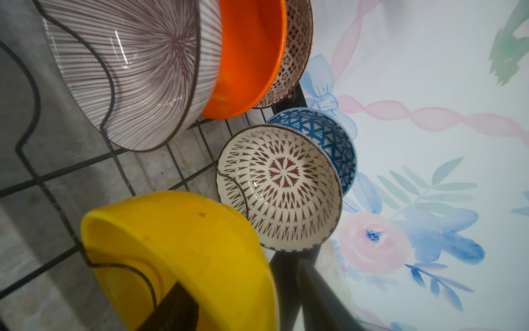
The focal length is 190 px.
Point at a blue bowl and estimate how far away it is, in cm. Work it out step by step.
Position in the image: (307, 121)
Edges: (288, 109), (356, 173)
Size in the image = √((356 - 288)² + (173 - 109)²) = 93 px
Physical size ≈ 9.4 cm
Distance = focal length · physical size / size in the image = 190 · 9.4 / 93 = 19.2 cm
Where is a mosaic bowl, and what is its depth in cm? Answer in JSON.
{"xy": [285, 174], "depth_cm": 20.0}
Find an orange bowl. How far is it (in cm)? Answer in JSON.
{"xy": [243, 90], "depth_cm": 15.4}
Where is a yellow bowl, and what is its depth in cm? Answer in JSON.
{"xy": [133, 225], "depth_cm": 6.3}
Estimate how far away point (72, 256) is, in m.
0.113
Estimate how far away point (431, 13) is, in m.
0.212
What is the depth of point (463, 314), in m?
0.321
